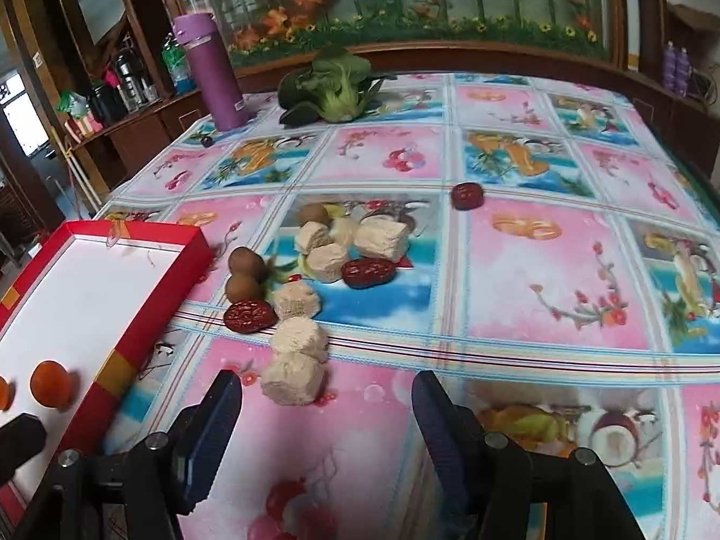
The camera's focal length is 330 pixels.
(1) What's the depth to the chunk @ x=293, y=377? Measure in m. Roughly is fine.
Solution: It's 0.14 meters away.
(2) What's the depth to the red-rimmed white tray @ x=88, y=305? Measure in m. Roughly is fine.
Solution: It's 0.24 meters away.
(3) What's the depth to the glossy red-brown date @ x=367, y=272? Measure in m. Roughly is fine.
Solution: It's 0.19 meters away.
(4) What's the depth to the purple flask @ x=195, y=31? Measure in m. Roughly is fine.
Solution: It's 0.35 meters away.
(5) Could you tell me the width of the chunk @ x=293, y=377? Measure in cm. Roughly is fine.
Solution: Somewhere near 3 centimeters.
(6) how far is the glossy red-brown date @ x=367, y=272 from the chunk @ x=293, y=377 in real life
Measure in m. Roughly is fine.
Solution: roughly 0.08 meters
